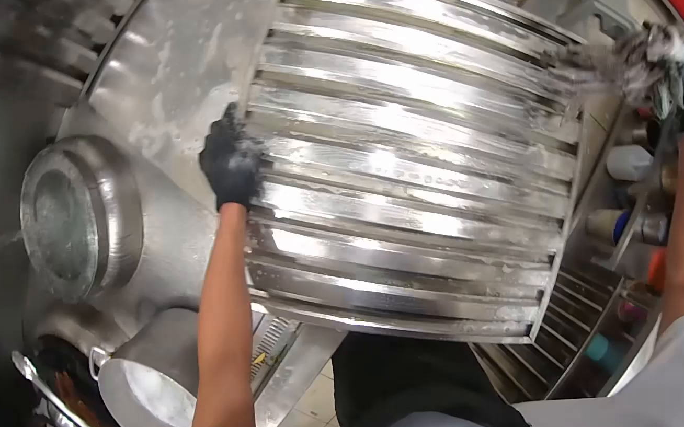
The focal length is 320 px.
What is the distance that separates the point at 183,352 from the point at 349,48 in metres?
0.598

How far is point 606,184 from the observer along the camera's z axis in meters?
1.082

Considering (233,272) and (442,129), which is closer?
(233,272)

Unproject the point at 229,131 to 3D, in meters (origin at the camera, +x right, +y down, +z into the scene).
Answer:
(-0.183, -0.127, 0.480)

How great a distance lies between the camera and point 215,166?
481 millimetres

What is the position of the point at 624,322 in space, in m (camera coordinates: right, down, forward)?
(0.938, 0.404, 0.728)

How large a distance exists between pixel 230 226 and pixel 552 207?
1.784 feet

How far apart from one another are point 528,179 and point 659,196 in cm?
82.7

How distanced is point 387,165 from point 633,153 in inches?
47.49

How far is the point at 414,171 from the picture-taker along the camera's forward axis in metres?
0.505

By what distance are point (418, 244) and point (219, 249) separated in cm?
32.1

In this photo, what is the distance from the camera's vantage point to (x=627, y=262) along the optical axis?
80.5 centimetres

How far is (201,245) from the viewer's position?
0.642 meters

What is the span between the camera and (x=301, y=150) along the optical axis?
1.682 ft

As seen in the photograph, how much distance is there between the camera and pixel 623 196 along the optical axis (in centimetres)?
101.4

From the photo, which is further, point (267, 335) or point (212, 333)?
point (267, 335)

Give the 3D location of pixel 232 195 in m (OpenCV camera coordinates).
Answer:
(-0.163, -0.024, 0.458)

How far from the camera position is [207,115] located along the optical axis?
53.5 centimetres

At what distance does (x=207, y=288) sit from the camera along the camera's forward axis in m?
0.395

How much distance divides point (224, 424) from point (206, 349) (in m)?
0.103

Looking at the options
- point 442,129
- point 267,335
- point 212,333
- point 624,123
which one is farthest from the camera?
point 624,123

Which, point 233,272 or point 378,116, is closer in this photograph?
point 233,272

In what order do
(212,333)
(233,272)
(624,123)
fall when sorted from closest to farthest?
(212,333)
(233,272)
(624,123)
